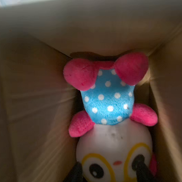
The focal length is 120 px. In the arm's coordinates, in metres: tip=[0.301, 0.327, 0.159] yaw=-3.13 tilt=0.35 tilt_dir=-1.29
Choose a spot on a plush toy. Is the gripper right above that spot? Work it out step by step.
Plush toy: at (107, 100)
Spot straight below the gripper: (110, 136)
Error right in the picture ≈ -0.004 m
Error up in the picture ≈ 0.044 m
Picture right, in the arm's axes = (cos(yaw), sin(yaw)) = (cos(-3.13), sin(-3.13)) = (-1.000, -0.012)
Picture up, in the arm's axes = (-sin(yaw), cos(yaw)) = (0.012, -1.000)
Move = error right × picture right + error up × picture up = -0.004 × (-1.000, -0.012) + 0.044 × (0.012, -1.000) = (0.005, -0.044) m
Target = tip + move = (0.301, 0.327) + (0.005, -0.044) = (0.306, 0.283) m
Distance to move = √(0.005² + (-0.044)²) = 0.044 m
Lined up (within 0.02 m)? 0.044 ≥ 0.02, so no
